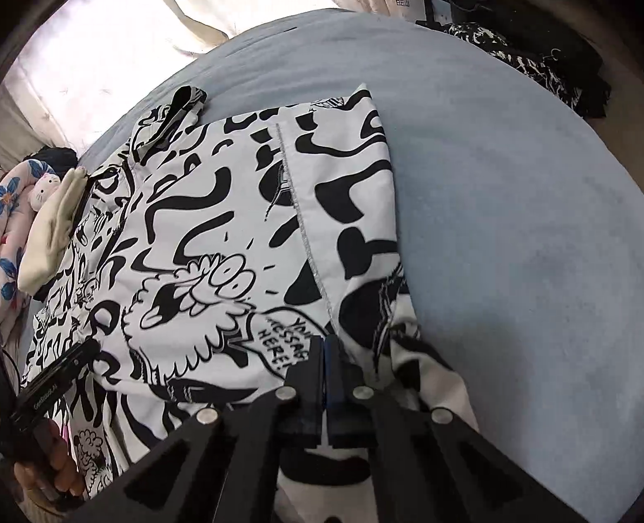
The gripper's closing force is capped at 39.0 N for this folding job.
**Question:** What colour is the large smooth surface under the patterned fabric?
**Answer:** It is a muted blue-grey.

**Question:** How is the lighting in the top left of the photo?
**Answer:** Very bright, nearly washed out

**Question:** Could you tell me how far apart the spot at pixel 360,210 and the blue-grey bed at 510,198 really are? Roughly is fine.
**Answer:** Around 10 cm, point to point.

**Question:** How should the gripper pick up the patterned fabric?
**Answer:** Pinch a loose edge or fold gently and lift it slowly so the fabric doesn't snag or slip.

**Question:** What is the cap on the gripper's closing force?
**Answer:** The closing force is capped at 39.0 N.

